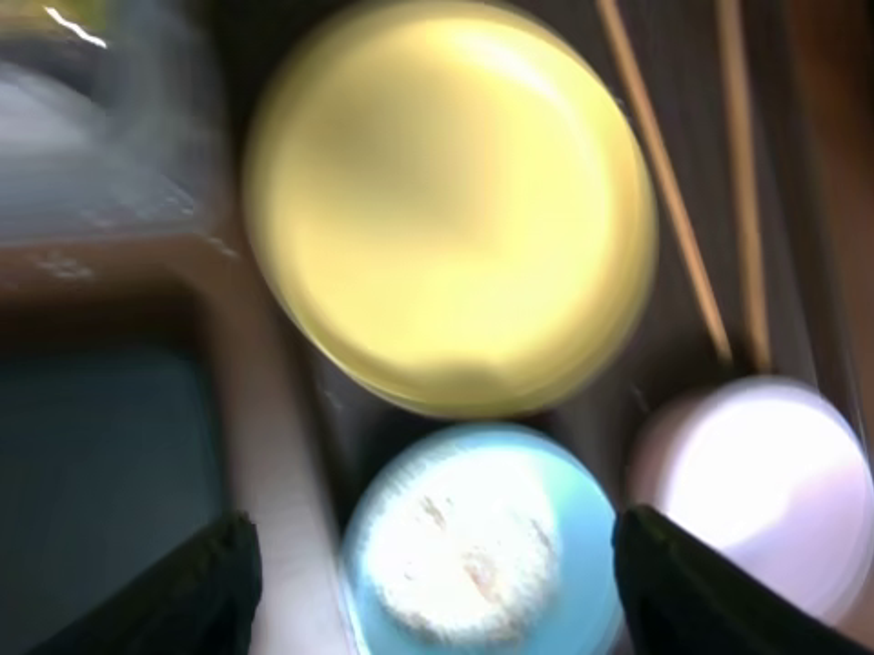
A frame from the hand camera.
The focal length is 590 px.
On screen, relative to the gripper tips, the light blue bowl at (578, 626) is lower.
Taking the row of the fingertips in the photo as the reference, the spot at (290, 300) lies above it.
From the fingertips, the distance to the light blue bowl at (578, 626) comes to 229 millimeters.
